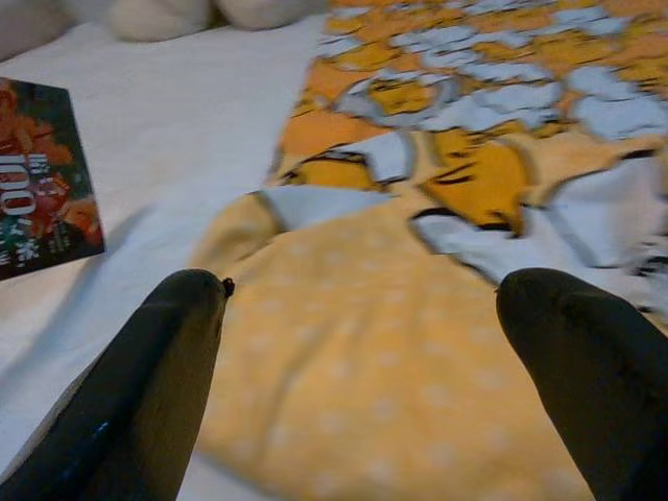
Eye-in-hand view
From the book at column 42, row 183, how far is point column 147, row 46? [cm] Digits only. 76.5
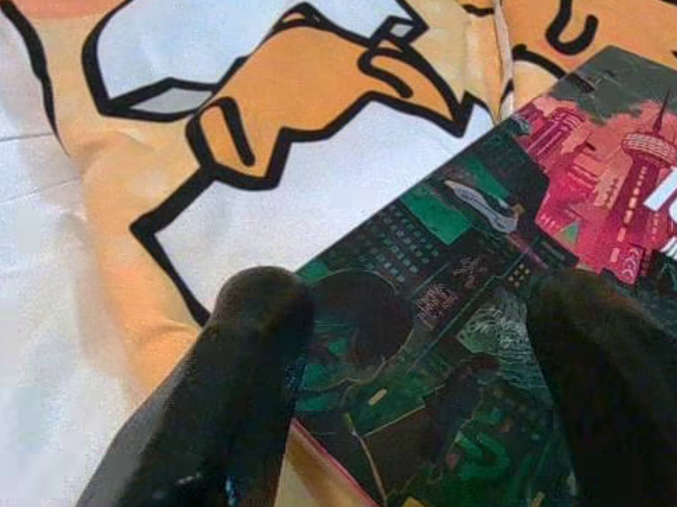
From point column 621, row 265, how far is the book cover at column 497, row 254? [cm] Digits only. 3.4
